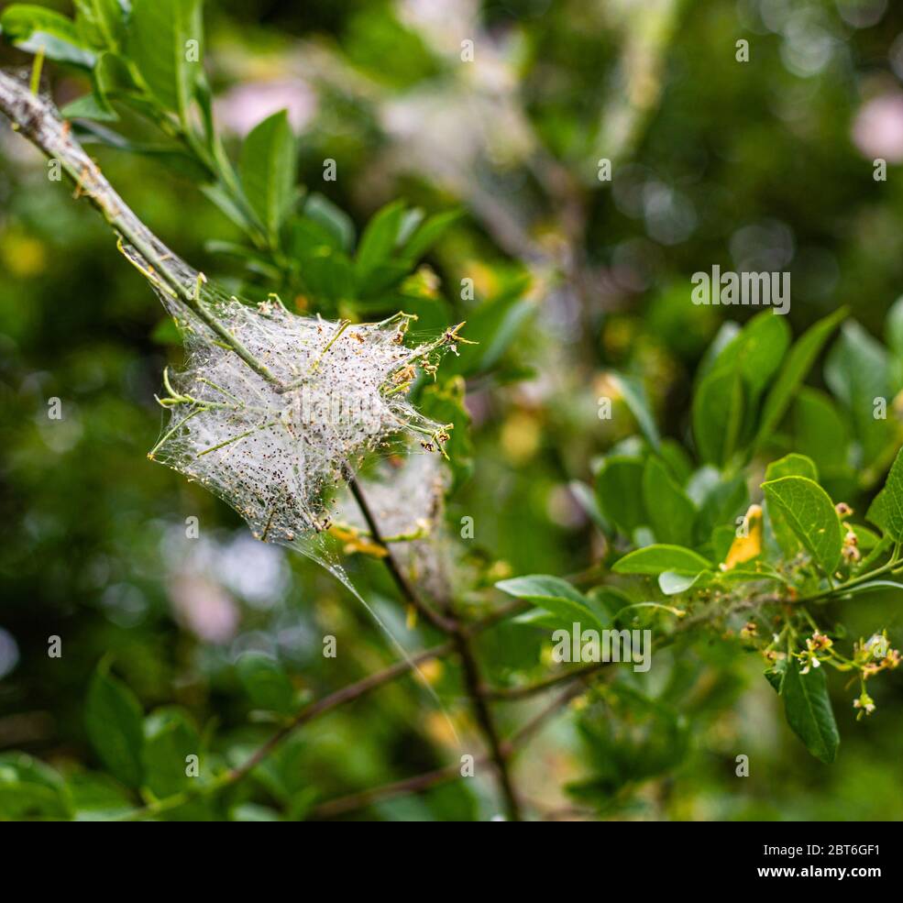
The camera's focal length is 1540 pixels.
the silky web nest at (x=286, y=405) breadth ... 3.4 inches
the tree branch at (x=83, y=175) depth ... 18.2 inches
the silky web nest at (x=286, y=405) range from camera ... 18.1 inches
